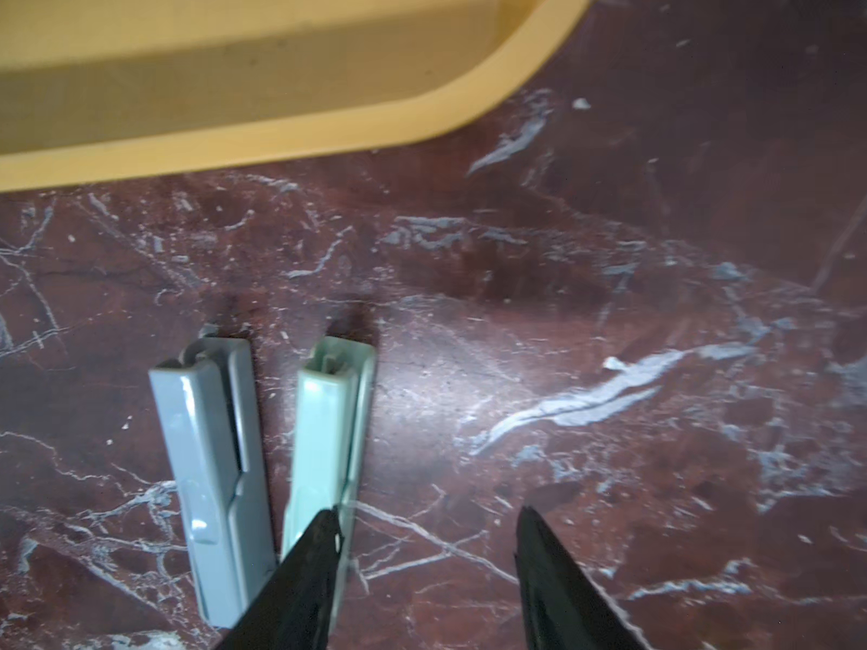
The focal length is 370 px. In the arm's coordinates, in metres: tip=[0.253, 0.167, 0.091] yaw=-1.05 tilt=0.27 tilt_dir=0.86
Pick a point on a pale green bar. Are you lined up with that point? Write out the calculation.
Pale green bar: pixel (323, 429)
Spot straight below the gripper: (443, 396)
Offset right in the picture ≈ -0.045 m
Offset up in the picture ≈ 0.000 m
Picture right, in the arm's axes = (cos(yaw), sin(yaw)) = (cos(-1.05), sin(-1.05)) = (0.498, -0.867)
Picture up, in the arm's axes = (-sin(yaw), cos(yaw)) = (0.867, 0.498)
Move = offset right × picture right + offset up × picture up = -0.045 × (0.498, -0.867) + 0.000 × (0.867, 0.498) = (-0.022, 0.039) m
New position = tip + move = (0.253, 0.167) + (-0.022, 0.039) = (0.231, 0.206) m
Distance to move = √((-0.022)² + 0.039²) = 0.045 m
Lined up (within 0.02 m)? 0.045 ≥ 0.02, so no
